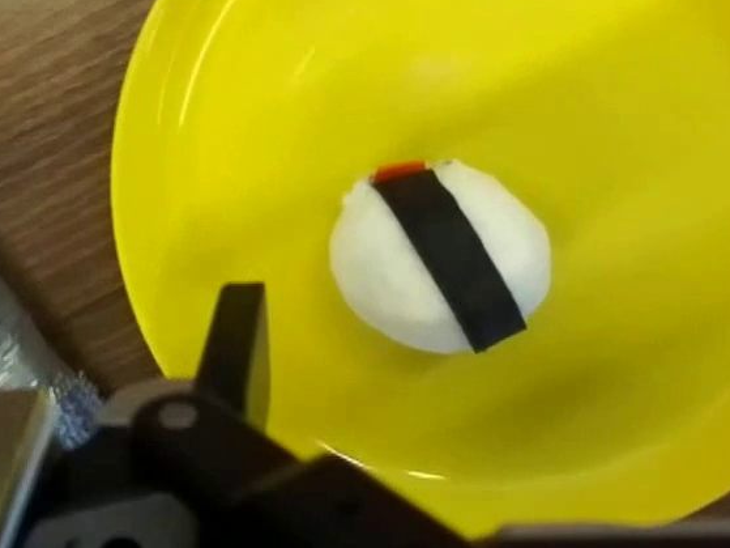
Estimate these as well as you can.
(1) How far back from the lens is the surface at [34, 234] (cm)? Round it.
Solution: Maybe 24 cm.
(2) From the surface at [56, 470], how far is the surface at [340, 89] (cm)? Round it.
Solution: Just about 14 cm.
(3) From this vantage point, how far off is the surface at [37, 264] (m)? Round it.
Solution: The surface at [37, 264] sits about 0.24 m away.
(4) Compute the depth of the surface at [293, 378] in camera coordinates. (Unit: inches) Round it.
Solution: About 10 in.
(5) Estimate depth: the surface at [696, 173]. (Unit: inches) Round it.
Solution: The surface at [696, 173] sits about 9 in away.
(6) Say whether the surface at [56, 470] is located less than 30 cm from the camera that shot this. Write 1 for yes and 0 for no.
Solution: 1
